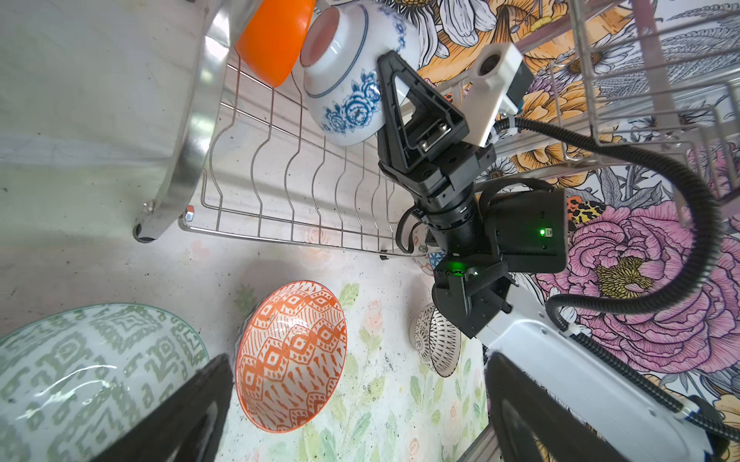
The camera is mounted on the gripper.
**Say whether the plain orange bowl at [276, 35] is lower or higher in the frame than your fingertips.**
higher

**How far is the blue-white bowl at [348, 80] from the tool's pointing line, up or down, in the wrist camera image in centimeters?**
up by 9.0

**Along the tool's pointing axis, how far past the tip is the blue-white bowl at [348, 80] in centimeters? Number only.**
16.0

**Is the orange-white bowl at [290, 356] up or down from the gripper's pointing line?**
down

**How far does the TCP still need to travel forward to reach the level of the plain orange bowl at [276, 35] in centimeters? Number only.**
17.4

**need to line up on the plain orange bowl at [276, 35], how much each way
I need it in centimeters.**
left by 6.1 and up by 11.8

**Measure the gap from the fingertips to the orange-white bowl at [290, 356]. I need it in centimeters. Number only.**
21.5

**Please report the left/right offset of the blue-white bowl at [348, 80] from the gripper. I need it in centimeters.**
left by 0.7

